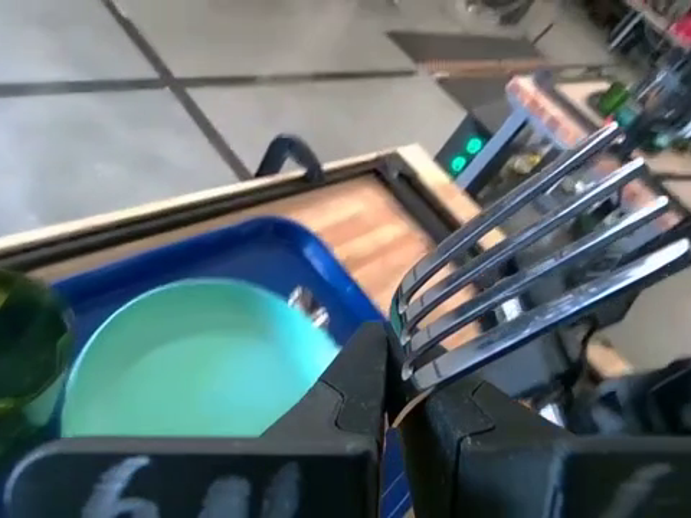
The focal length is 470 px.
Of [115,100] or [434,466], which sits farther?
[115,100]

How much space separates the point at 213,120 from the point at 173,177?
46.4 cm

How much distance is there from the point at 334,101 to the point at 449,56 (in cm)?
199.5

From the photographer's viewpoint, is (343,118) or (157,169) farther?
(343,118)

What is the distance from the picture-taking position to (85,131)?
1739mm

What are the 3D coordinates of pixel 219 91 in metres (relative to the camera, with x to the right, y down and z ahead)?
(-0.615, -0.819, 2.282)

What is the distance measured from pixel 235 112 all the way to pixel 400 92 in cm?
144.3

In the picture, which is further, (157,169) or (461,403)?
(157,169)

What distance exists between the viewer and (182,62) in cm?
228.2

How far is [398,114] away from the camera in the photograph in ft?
9.921

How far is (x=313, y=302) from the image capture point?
21.76 inches

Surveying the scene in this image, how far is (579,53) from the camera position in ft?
17.842

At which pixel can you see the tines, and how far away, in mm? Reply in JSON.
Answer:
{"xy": [409, 360], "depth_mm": 86}

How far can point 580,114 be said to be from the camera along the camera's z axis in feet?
5.588

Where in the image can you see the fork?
[531, 238]

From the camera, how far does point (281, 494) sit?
3.6 centimetres

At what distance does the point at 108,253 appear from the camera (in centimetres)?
47.7

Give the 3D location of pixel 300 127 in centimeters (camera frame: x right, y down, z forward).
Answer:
(-23.3, -67.5, 240.2)

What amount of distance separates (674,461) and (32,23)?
2.568 metres
